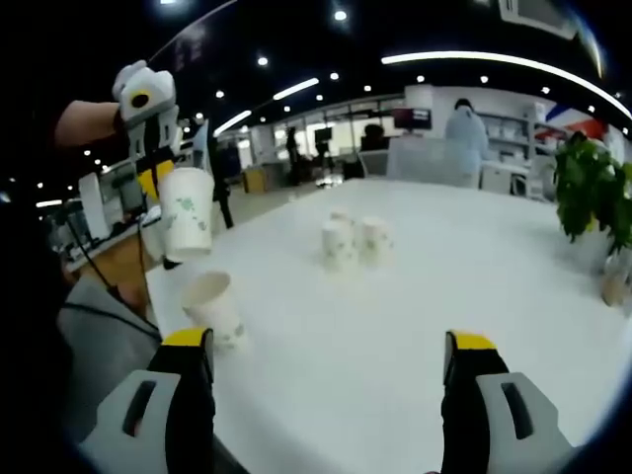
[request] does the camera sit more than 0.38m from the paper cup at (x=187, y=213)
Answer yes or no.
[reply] No
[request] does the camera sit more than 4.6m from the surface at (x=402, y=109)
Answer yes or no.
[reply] No
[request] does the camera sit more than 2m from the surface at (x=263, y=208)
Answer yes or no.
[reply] Yes
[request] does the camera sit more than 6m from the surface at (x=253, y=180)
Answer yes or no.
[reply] No
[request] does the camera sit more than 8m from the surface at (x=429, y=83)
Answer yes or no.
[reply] No
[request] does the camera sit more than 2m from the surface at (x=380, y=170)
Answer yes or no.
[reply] No
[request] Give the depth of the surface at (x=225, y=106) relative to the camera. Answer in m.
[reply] 3.99m
